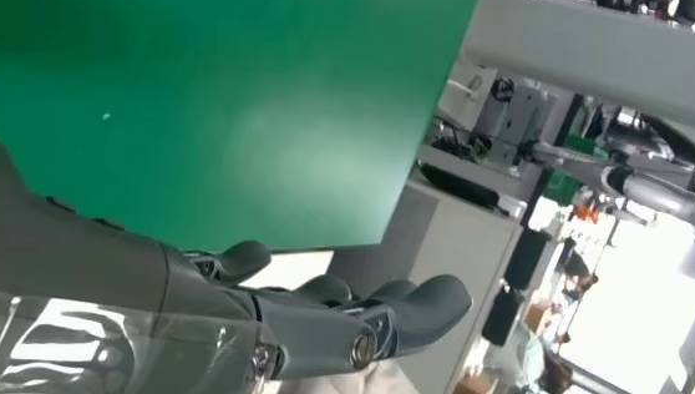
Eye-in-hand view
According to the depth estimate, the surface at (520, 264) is 6.3ft from the camera.
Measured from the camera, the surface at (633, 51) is 3.9ft away.
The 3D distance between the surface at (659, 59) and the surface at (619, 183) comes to 1.3ft.
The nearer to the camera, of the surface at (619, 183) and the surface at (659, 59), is the surface at (659, 59).
